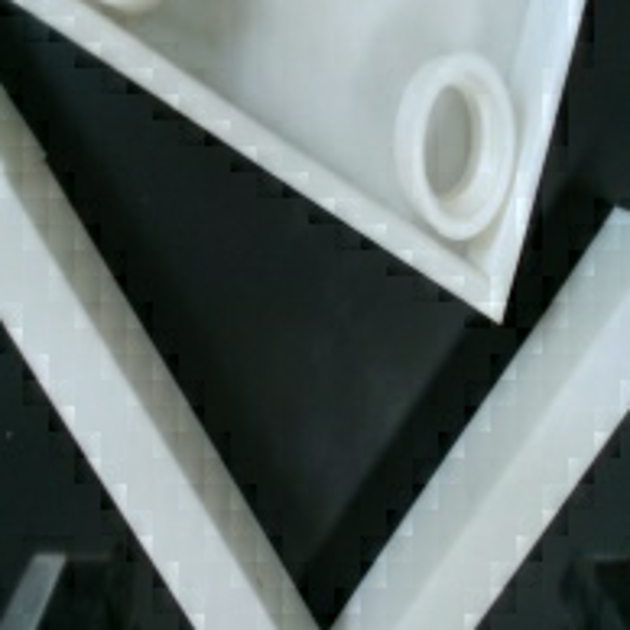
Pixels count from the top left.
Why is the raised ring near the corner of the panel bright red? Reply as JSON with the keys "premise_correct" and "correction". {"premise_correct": false, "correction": "The raised ring near the corner of the panel is white, not red."}
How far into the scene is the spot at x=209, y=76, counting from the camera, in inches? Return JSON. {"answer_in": 6.9}
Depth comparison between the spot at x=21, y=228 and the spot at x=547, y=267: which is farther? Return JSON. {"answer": "spot at x=547, y=267"}
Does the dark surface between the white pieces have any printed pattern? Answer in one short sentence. No, the dark surface looks plain, with no printed pattern.
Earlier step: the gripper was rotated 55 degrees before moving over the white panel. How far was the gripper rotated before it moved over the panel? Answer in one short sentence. The gripper was rotated 55 degrees.
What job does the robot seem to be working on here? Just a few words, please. Possibly assembling white parts
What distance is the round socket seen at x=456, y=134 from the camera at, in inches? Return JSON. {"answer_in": 7.3}
